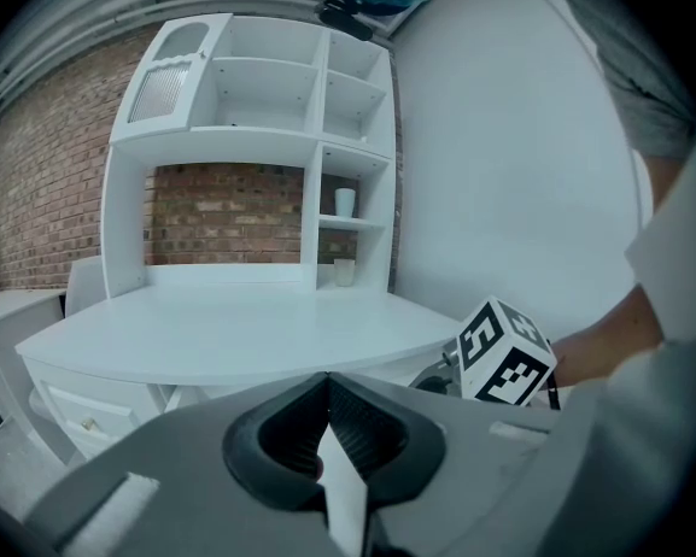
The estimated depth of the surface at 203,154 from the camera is 0.493m.
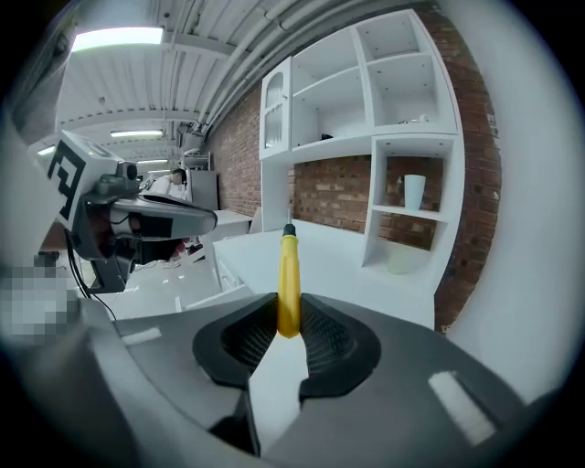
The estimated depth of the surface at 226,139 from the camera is 2.075m.
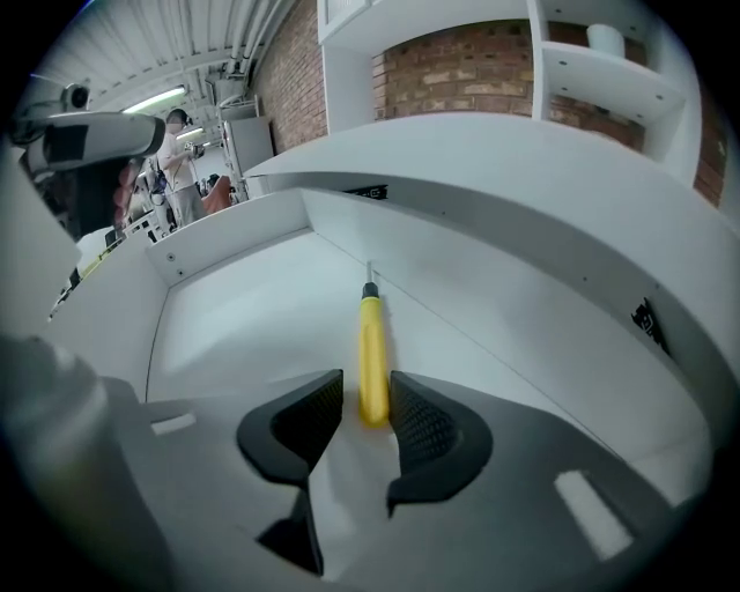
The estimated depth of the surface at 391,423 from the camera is 0.100m.
